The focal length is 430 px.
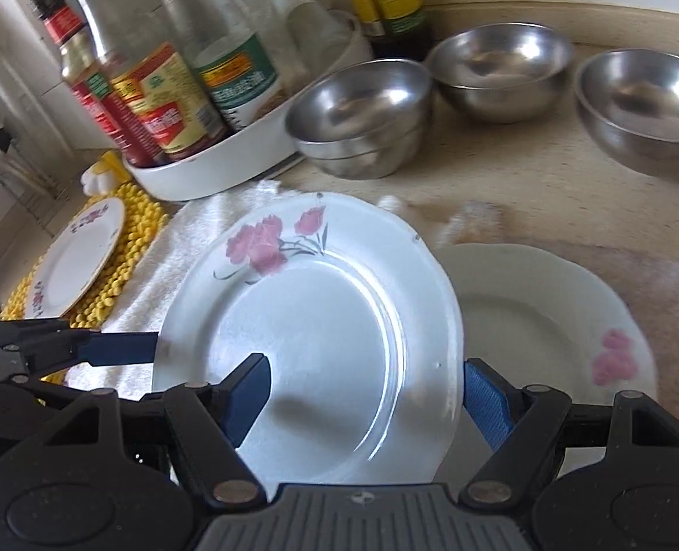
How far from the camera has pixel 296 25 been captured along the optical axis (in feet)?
1.294

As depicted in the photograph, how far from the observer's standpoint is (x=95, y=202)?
1.522 feet

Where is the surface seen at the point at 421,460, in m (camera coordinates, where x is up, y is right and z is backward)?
(-0.056, 0.024, -0.120)

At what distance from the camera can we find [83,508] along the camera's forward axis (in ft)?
0.155

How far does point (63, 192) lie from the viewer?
1.726ft

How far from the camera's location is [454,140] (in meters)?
0.305

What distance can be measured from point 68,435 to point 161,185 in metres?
0.339

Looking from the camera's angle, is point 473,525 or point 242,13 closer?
point 473,525

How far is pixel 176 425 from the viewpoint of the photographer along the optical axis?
7.7 centimetres

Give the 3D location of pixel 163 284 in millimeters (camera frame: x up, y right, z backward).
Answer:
(-8, -139, -321)

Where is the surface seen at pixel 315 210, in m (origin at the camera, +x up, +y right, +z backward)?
(0.029, -0.011, -0.188)

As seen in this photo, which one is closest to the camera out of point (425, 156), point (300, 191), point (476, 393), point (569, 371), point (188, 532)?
point (188, 532)

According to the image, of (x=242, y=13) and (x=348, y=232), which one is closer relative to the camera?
(x=348, y=232)

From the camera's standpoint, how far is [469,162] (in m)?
0.285

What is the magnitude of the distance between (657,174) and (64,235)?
0.575m

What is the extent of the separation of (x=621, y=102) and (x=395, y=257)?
205 millimetres

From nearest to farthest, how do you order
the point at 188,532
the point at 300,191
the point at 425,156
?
the point at 188,532
the point at 425,156
the point at 300,191

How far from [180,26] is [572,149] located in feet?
0.984

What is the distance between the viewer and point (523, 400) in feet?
0.302

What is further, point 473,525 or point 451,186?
point 451,186

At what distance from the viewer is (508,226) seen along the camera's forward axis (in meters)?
0.238

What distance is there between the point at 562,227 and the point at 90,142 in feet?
1.980

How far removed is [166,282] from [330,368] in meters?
0.213
